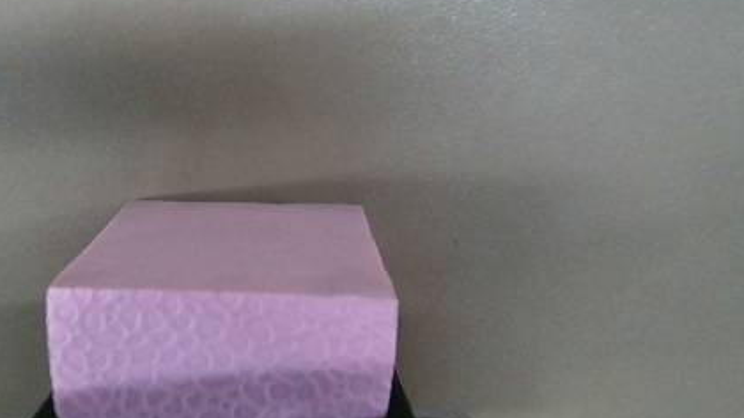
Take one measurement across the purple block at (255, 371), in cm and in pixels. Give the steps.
True size ~ 5.9 cm
Edges: (52, 371), (392, 371)
Apparent size = 392 - 52 = 340 px
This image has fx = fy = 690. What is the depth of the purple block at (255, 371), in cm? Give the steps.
Distance from the camera = focal length * true size / apparent size = 690 * 5.9 / 340 = 12.0 cm
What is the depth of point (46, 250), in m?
0.174
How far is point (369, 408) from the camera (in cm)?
11.9
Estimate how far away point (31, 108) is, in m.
0.169
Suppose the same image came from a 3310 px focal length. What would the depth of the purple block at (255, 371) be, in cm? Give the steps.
Distance from the camera = focal length * true size / apparent size = 3310 * 5.9 / 340 = 57.4 cm
